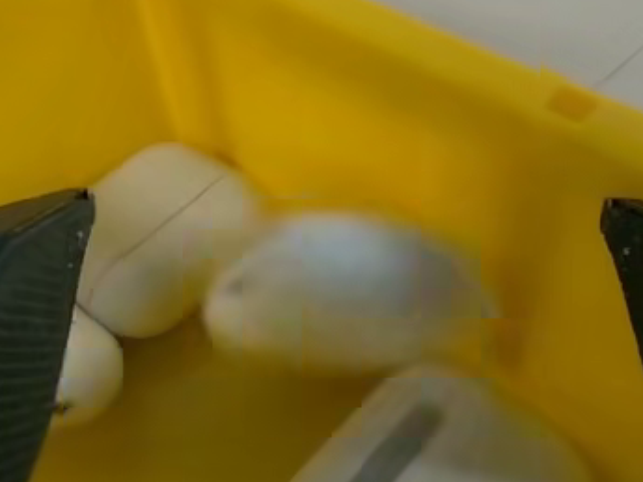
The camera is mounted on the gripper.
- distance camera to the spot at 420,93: 13.6 centimeters
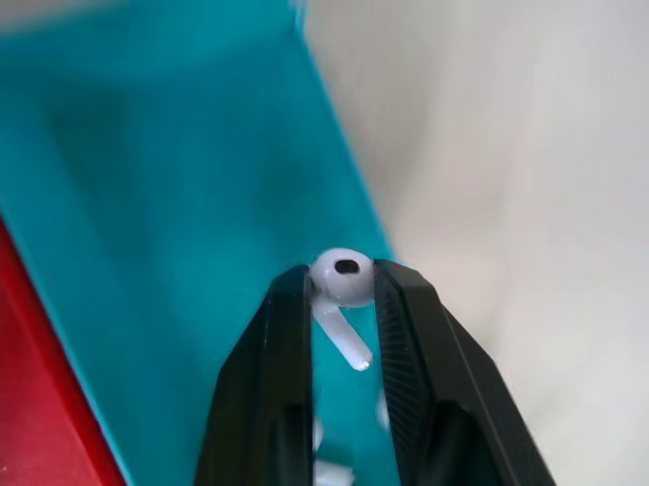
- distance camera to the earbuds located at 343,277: 9.6 centimeters
